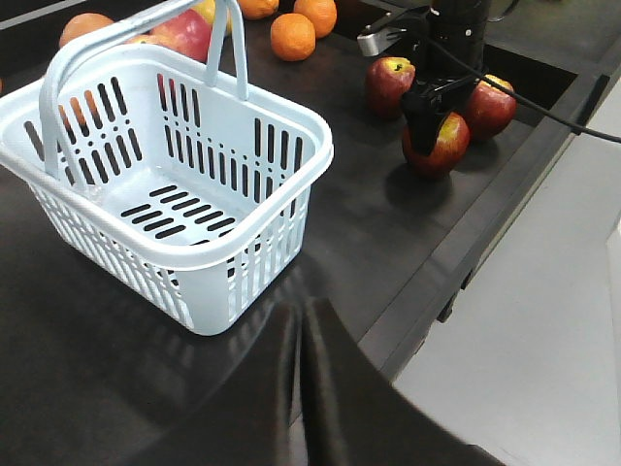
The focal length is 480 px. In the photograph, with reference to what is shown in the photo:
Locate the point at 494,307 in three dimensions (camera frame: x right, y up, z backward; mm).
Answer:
(533, -248, -1289)

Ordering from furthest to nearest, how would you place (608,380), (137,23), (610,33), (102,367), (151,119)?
(608,380) > (610,33) > (151,119) > (102,367) > (137,23)

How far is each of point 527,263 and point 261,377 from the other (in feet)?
4.866

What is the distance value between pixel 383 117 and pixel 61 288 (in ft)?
1.487

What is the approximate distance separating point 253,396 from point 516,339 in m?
1.316

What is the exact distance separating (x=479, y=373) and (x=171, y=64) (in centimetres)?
103.8

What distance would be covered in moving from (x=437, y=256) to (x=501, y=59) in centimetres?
41.4

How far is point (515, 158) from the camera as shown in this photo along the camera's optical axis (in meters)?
0.512

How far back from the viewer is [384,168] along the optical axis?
0.599 meters

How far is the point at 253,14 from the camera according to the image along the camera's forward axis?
33.78 inches

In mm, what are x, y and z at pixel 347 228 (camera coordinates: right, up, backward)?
(57, -15, -526)

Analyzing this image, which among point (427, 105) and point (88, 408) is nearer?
point (88, 408)

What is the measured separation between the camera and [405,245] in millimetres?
511

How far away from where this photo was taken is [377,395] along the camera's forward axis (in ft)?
0.247

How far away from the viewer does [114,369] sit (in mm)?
411

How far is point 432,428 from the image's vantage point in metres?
0.066

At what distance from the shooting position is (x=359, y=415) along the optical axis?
69mm

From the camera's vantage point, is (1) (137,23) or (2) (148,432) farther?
(2) (148,432)

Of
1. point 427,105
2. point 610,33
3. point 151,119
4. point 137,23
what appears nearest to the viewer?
point 137,23

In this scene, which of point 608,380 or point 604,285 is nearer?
point 608,380

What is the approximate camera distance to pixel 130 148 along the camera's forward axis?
1.786 ft

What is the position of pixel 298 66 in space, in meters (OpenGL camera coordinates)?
(0.003, 0.240, -0.771)

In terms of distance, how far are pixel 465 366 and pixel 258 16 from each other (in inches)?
36.37
